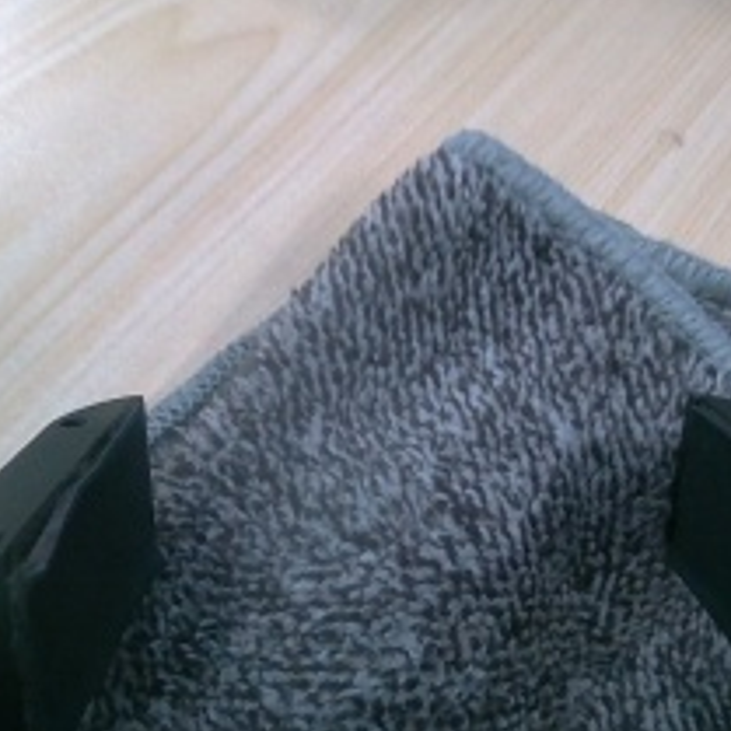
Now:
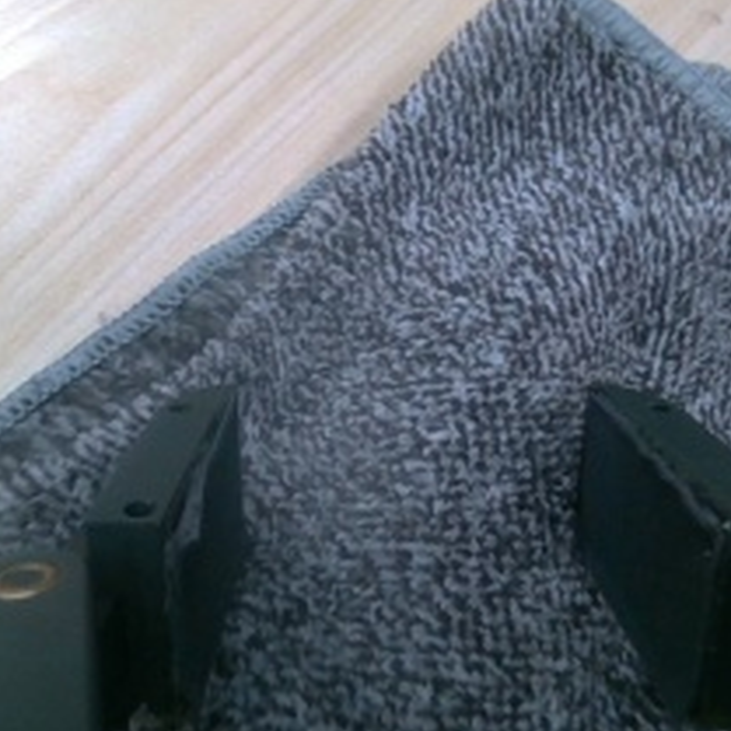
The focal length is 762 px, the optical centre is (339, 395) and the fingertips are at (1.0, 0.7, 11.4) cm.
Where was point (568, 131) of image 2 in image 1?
[499, 322]
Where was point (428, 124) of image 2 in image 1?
[334, 320]
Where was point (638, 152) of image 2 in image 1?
[579, 357]
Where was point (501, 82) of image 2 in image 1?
[420, 268]
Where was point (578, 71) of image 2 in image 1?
[509, 254]
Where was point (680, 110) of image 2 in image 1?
[626, 306]
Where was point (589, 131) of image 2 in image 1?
[523, 323]
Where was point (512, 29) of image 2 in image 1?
[431, 209]
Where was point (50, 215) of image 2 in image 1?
out of view
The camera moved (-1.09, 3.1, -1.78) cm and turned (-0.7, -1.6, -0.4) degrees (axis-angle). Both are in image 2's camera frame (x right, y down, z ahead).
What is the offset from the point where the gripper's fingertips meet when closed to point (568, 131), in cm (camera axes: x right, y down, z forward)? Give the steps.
Match in image 1: (499, 322)
Lens distortion: small
Without the rotation = (499, 322) rotated by (0.7, 1.6, 0.4) degrees = (522, 313)
Disparity in y = 313 - 131 = 182 px
Pixels from centre = 313 - 395 = -82 px
Depth = (focal length · move down - pixels from centre · move ahead) / disparity = (762 · 3.1 - (-82) · (-1.78)) / 182 = (2362.2 - 145.96) / 182 = 2216.24 / 182 = 12.2 cm
Right of the camera = (x - centre x) · depth / focal length = (568 - 339) · 12.2 / 762 = 3.7 cm
Down from the camera = (y - centre y) · depth / focal length = (131 - 395) · 12.2 / 762 = -4.2 cm
From the fingertips = (right, down, depth) - fingertips = (3.7, -4.2, 12.2) - (1.0, 0.7, 11.4) = (2.7, -4.9, 0.8) cm
Between the fingers? no
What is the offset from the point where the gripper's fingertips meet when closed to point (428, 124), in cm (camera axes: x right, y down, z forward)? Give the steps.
Match in image 1: (334, 320)
Lens distortion: small
Without the rotation = (334, 320) rotated by (0.7, 1.6, 0.4) degrees = (356, 311)
Disparity in y = 311 - 124 = 187 px
Pixels from centre = 311 - 395 = -84 px
Depth = (focal length · move down - pixels from centre · move ahead) / disparity = (762 · 3.1 - (-84) · (-1.78)) / 187 = (2362.2 - 149.52) / 187 = 2212.68 / 187 = 11.8 cm
Right of the camera = (x - centre x) · depth / focal length = (428 - 339) · 11.8 / 762 = 1.4 cm
Down from the camera = (y - centre y) · depth / focal length = (124 - 395) · 11.8 / 762 = -4.2 cm
From the fingertips = (right, down, depth) - fingertips = (1.4, -4.2, 11.8) - (1.0, 0.7, 11.4) = (0.4, -4.9, 0.4) cm
Between the fingers? no
